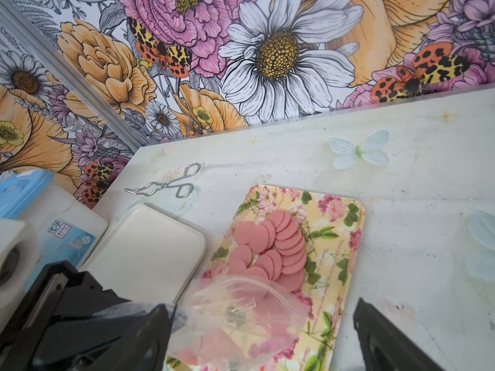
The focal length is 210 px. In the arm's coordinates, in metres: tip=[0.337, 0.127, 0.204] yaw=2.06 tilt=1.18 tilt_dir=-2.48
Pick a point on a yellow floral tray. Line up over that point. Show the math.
Yellow floral tray: pixel (329, 217)
Spot straight below the gripper: (329, 349)
Gap right in the image ≈ 0.028 m
Gap up in the image ≈ 0.162 m
Image right, in the arm's axes = (cos(yaw), sin(yaw)) = (cos(2.06), sin(2.06)) = (-0.470, 0.883)
Image up, in the arm's axes = (-sin(yaw), cos(yaw)) = (-0.883, -0.470)
Move = gap right * image right + gap up * image up = 0.028 * (-0.470, 0.883) + 0.162 * (-0.883, -0.470) = (-0.156, -0.051) m
New position = tip + move = (0.337, 0.127) + (-0.156, -0.051) = (0.181, 0.076) m
Distance to move = sqrt((-0.156)^2 + (-0.051)^2) = 0.164 m
Lined up to begin with (within 0.02 m)? 0.164 >= 0.02, so no
